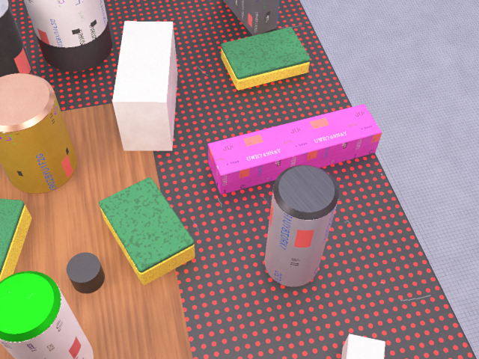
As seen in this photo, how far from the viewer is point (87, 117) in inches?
26.89

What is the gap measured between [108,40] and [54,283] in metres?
0.397

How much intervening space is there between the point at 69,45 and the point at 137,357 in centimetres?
37.3

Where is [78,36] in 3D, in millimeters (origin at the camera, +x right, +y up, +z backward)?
(-187, 167, -684)

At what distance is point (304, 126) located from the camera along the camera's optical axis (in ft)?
2.081

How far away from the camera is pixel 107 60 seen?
2.419ft

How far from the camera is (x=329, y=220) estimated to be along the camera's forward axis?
18.80 inches

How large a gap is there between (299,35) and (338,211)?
0.891 ft

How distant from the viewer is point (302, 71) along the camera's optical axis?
2.378 ft

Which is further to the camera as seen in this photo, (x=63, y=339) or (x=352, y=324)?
(x=352, y=324)

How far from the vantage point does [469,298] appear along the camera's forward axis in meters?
1.226

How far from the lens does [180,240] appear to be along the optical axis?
0.556 m

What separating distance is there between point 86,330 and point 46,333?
0.134 meters

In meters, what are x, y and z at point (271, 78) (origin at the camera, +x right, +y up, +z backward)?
(0.039, 0.123, -0.714)

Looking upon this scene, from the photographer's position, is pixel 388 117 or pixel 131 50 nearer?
pixel 131 50

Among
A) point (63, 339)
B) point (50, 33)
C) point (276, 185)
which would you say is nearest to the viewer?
point (63, 339)

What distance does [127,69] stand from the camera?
0.615 m
